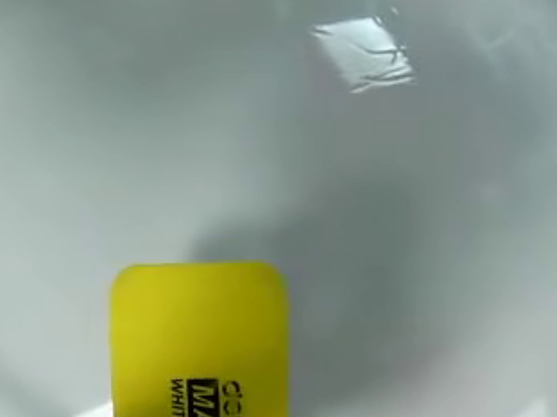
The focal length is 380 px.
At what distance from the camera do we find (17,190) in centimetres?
16.6

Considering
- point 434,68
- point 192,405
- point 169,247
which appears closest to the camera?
point 192,405

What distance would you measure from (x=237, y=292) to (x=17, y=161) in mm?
159

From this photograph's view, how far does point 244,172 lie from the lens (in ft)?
0.59

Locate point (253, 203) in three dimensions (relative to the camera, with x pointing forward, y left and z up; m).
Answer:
(0.177, 0.012, 0.003)

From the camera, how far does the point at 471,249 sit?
0.19 meters

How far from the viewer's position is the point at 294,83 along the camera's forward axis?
0.660 ft

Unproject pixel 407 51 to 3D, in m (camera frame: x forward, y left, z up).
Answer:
(0.221, -0.086, 0.105)

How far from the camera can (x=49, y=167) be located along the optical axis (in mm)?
172

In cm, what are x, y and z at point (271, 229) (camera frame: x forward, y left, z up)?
(17.4, 0.3, -1.0)

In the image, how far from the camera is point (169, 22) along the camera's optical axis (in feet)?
0.68

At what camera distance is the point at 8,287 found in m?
0.15

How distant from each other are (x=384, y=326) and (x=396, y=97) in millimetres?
127

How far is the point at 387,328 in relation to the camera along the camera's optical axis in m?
0.17

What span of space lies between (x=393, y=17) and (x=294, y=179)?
0.493 ft

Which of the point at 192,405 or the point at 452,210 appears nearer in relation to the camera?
the point at 192,405

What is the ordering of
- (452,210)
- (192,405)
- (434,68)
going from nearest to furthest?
(192,405)
(452,210)
(434,68)

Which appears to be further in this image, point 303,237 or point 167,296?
point 303,237

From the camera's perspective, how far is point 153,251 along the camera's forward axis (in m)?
0.17

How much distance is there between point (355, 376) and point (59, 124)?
0.20 meters

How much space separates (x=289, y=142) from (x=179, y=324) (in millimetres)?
123

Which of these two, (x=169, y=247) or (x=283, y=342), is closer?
(x=283, y=342)

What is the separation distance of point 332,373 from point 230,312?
9.0 cm
